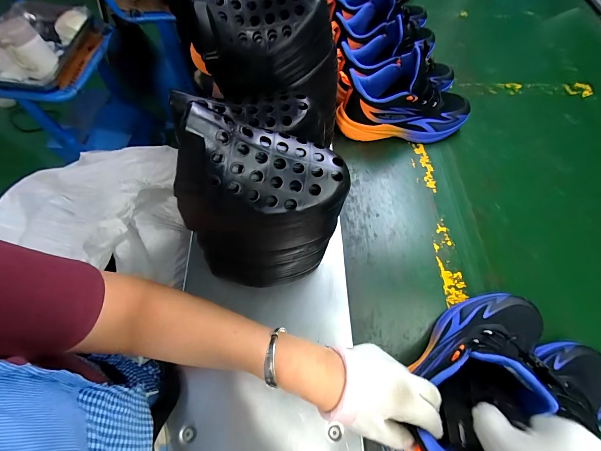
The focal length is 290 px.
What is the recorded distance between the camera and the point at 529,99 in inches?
25.51

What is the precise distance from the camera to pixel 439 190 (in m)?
0.524

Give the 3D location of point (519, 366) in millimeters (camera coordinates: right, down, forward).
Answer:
(202, 130, 264)

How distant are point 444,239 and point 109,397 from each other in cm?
48.7

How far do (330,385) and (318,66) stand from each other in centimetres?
37.2

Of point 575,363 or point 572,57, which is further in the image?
point 572,57

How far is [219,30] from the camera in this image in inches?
12.93

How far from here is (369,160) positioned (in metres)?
0.561

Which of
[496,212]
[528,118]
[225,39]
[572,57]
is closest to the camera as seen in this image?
[225,39]

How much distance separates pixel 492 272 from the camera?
46.1cm

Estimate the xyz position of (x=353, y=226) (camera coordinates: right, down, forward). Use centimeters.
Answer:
(9.0, 0.2, 48.4)

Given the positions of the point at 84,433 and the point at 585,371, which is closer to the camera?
the point at 84,433

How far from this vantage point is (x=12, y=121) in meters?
1.536

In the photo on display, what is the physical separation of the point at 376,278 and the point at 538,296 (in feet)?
0.830

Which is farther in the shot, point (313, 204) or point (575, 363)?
point (575, 363)

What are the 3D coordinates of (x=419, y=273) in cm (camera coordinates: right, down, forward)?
(19.0, 7.7, 45.7)

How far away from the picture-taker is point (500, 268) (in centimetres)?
46.5

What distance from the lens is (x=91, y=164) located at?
0.803 metres

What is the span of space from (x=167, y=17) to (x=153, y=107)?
0.417 m

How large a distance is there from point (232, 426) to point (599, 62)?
113.3 centimetres

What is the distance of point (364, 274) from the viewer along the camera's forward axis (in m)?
0.458

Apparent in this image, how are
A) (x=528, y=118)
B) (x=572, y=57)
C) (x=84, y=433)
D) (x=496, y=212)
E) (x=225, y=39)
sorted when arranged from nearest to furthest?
(x=84, y=433)
(x=225, y=39)
(x=496, y=212)
(x=528, y=118)
(x=572, y=57)

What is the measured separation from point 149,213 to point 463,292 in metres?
0.645
